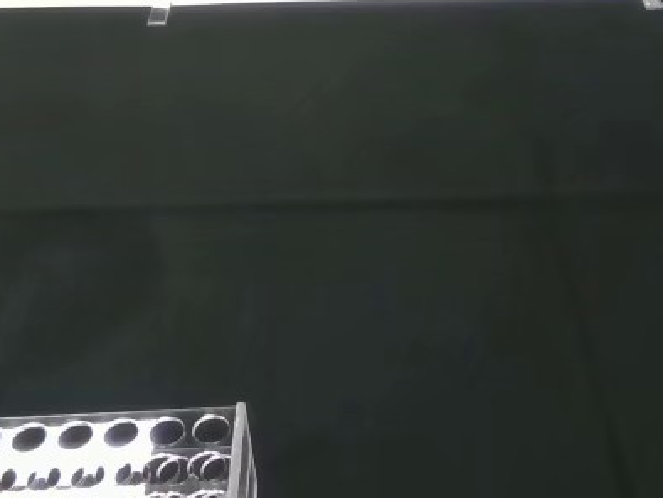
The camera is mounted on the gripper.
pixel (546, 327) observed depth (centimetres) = 69.7
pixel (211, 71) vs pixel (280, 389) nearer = pixel (280, 389)
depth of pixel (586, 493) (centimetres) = 59.2
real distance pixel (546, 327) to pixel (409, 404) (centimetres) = 11.7
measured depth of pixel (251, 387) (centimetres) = 66.6
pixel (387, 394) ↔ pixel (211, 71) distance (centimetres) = 43.2
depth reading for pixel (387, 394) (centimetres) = 65.7
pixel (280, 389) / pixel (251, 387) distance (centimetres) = 1.9
